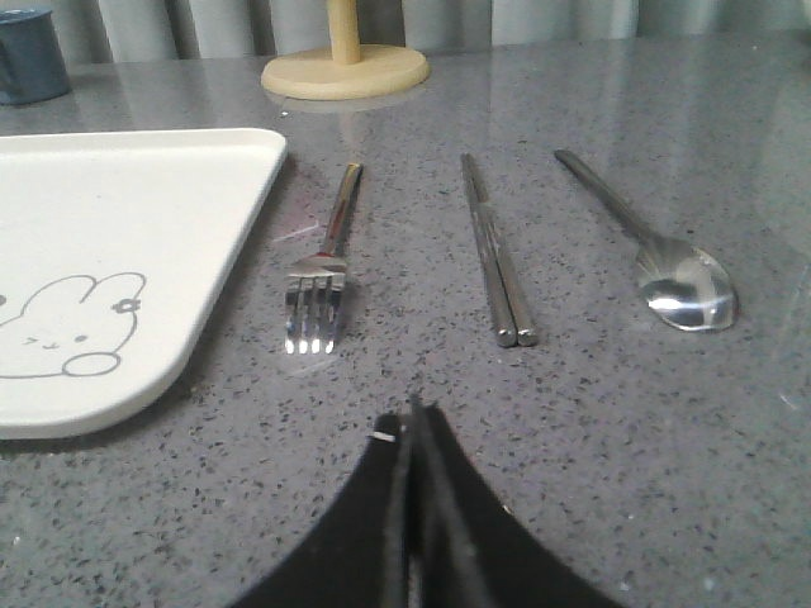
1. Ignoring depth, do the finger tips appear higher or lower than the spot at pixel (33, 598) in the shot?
Higher.
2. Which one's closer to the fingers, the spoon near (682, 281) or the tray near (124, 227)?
The spoon.
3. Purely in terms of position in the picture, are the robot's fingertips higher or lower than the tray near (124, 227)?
Lower.
